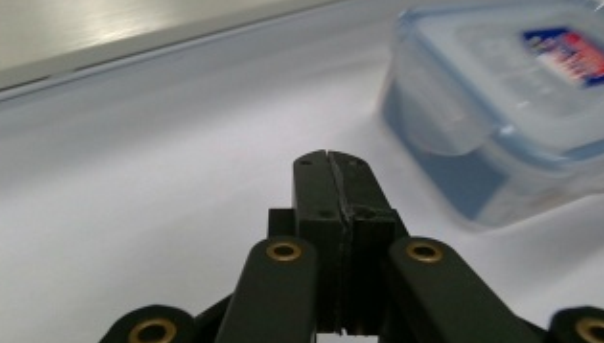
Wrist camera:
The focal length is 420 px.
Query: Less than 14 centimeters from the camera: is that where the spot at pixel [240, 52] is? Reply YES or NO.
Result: NO
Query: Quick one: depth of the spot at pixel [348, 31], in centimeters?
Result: I'd say 25.3 centimeters.
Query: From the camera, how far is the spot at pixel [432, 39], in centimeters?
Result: 15.8 centimeters from the camera.
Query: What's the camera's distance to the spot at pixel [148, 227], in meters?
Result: Maybe 0.148 meters.
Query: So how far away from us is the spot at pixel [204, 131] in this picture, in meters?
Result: Approximately 0.182 meters.
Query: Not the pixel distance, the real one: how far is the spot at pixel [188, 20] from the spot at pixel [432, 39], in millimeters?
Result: About 124 millimeters apart.
